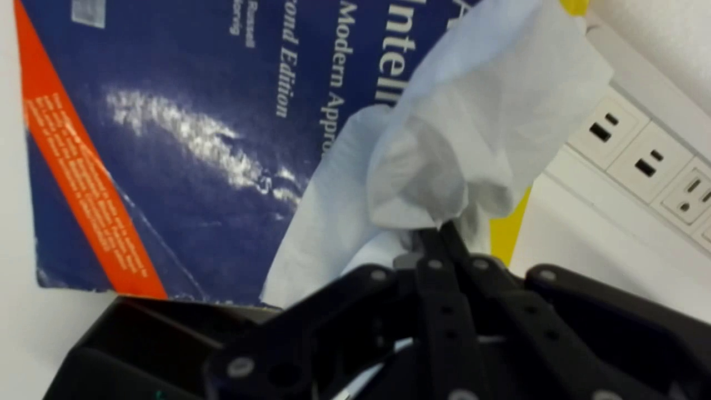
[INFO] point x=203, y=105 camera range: 18.5 centimetres
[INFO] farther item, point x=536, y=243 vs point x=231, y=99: point x=536, y=243
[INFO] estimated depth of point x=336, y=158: 18.8 centimetres
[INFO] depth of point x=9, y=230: 24.9 centimetres
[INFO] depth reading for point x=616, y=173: 24.9 centimetres
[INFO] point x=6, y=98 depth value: 22.3 centimetres
